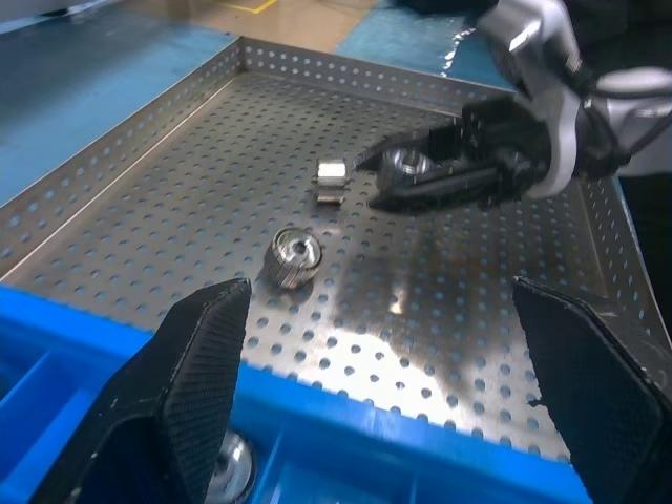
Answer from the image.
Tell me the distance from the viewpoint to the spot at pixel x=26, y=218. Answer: 27.0 cm
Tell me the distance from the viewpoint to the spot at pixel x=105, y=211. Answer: 31.1 cm
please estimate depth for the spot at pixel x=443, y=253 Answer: 30.9 cm
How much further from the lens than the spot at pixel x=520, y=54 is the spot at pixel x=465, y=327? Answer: 5.3 cm
